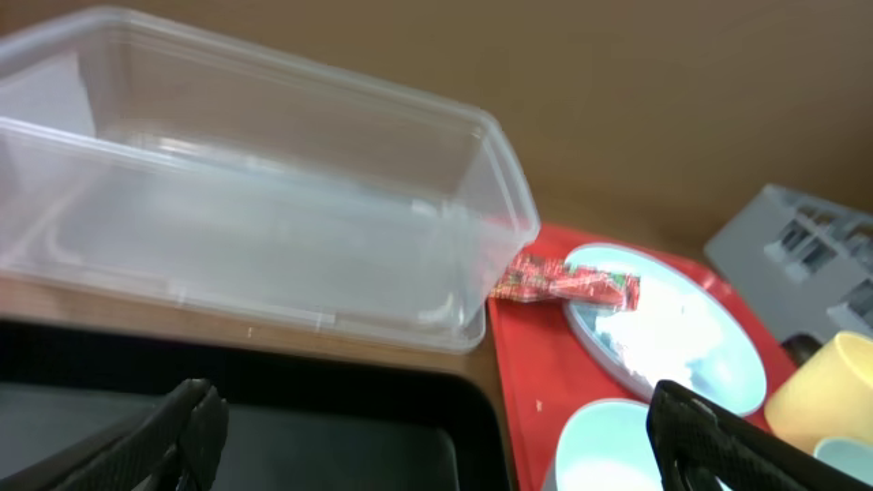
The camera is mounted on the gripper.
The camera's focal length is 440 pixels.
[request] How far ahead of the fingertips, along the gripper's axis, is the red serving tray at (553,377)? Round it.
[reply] 0.17 metres
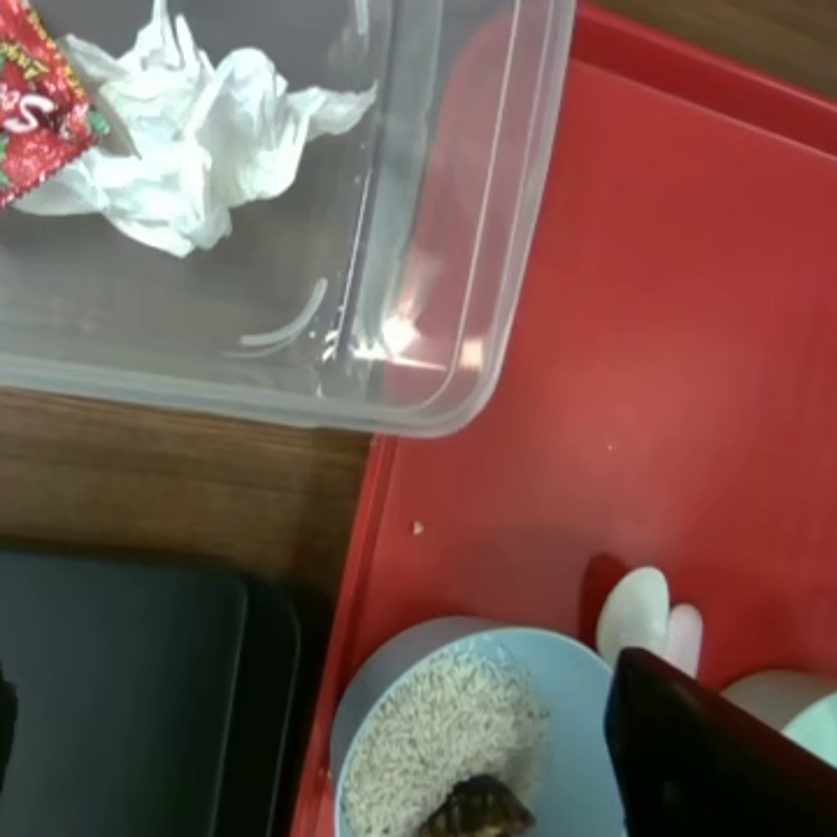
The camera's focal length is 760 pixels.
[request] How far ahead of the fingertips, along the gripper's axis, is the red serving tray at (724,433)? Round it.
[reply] 0.22 metres
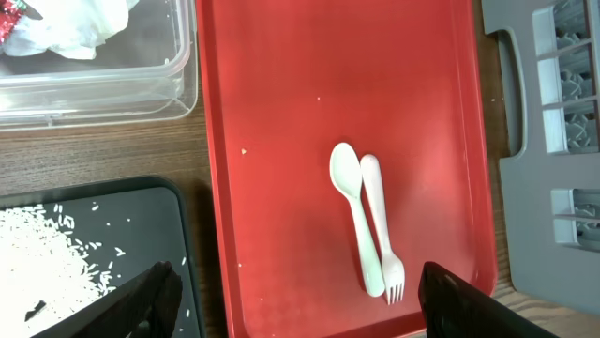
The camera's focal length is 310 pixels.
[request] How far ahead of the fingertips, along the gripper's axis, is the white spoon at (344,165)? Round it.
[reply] 0.20 metres
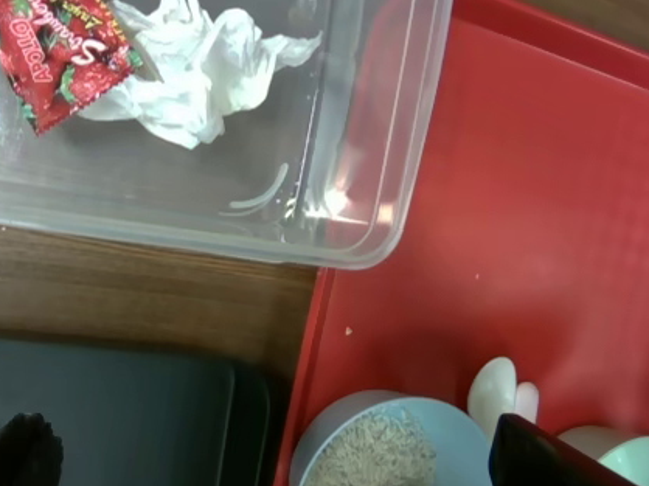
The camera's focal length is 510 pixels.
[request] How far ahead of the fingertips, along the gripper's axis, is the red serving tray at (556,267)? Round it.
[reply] 0.22 metres
